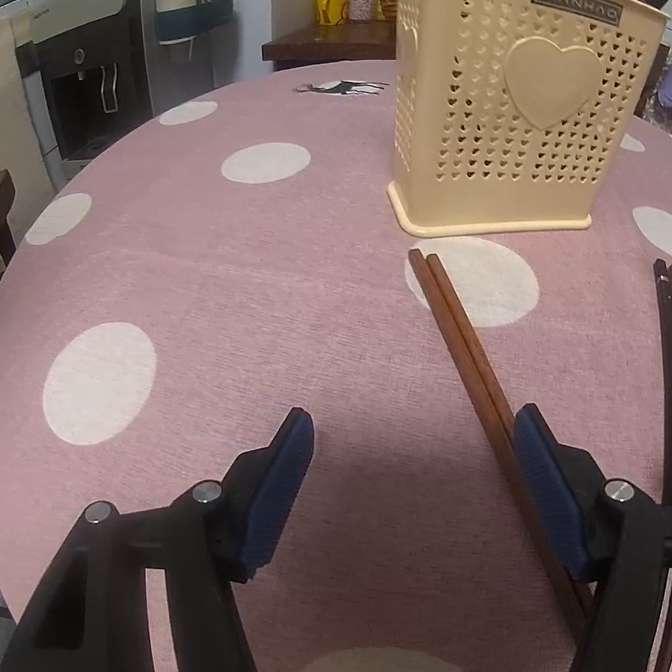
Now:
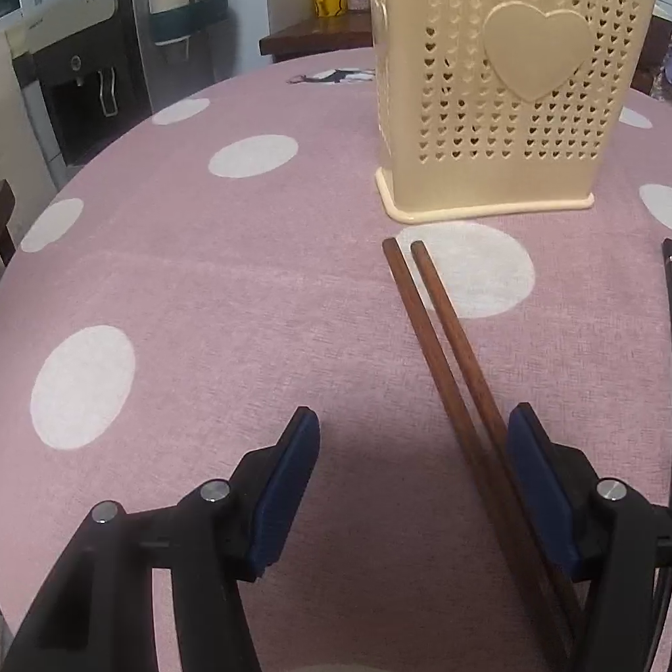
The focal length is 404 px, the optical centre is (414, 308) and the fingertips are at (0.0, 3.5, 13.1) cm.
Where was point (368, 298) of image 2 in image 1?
[387, 306]
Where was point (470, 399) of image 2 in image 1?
[488, 400]
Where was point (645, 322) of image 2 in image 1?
[638, 335]
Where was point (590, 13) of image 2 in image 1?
[601, 50]
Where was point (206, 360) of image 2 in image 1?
[231, 359]
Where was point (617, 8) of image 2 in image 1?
[626, 46]
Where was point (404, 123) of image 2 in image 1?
[425, 143]
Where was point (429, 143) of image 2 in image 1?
[446, 163]
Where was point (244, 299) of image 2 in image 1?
[267, 302]
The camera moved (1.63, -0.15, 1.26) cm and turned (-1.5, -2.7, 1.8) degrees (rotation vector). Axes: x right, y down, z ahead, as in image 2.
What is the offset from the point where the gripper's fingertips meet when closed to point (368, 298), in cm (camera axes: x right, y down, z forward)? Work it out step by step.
Match in image 1: (387, 306)
Lens distortion: small
Corrected for the turn = (387, 306) rotated by (1.5, 2.7, -1.8) degrees = (406, 296)
Parallax in x = 406 - 368 = 38 px
Pixels from centre = 406 - 414 = -8 px
Depth = (focal length * move right - pixels from centre * move ahead) / parallax = (404 * 1.63 - (-8) * 1.26) / 38 = (658.52 - (-10.08)) / 38 = 668.6 / 38 = 17.6 cm
Right of the camera = (x - centre x) * depth / focal length = (368 - 414) * 17.6 / 404 = -2.0 cm
Down from the camera = (y - centre y) * depth / focal length = (298 - 308) * 17.6 / 404 = -0.4 cm
From the fingertips = (right, down, depth) - fingertips = (-2.0, -0.4, 17.6) - (0.0, 3.5, 13.1) = (-2.0, -3.9, 4.5) cm
Is that point where the fingertips would close? no
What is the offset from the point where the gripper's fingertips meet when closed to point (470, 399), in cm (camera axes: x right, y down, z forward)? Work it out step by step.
Match in image 1: (488, 400)
Lens distortion: small
Corrected for the turn = (488, 400) rotated by (1.5, 2.7, -1.8) degrees = (510, 387)
Parallax in x = 510 - 470 = 40 px
Pixels from centre = 510 - 414 = 96 px
Depth = (focal length * move right - pixels from centre * move ahead) / parallax = (404 * 1.63 - 96 * 1.26) / 40 = (658.52 - 120.96) / 40 = 537.56 / 40 = 13.4 cm
Right of the camera = (x - centre x) * depth / focal length = (470 - 414) * 13.4 / 404 = 1.9 cm
Down from the camera = (y - centre y) * depth / focal length = (399 - 308) * 13.4 / 404 = 3.0 cm
From the fingertips = (right, down, depth) - fingertips = (1.9, 3.0, 13.4) - (0.0, 3.5, 13.1) = (1.9, -0.5, 0.3) cm
Is that point where the fingertips would close? yes
